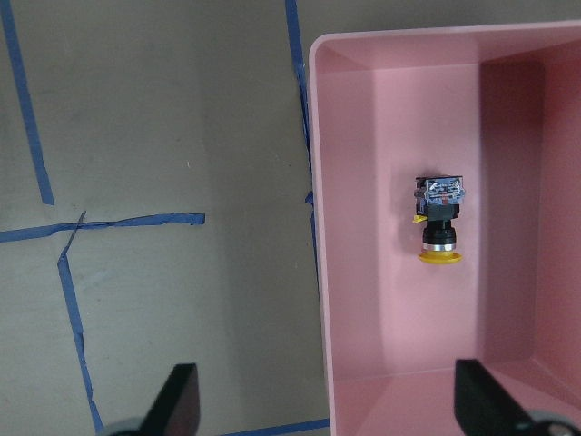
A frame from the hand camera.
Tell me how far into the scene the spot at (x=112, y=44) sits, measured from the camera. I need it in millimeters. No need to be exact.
358 millimetres
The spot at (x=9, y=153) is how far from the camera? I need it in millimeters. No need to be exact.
368 millimetres
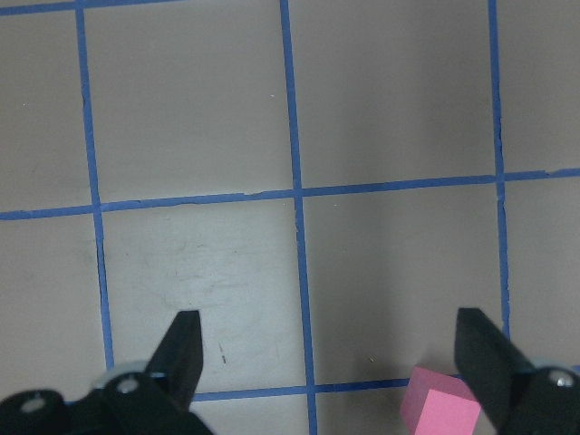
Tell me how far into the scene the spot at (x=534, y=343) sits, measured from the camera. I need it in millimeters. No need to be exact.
510 millimetres
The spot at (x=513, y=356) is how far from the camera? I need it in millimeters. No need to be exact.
110 millimetres
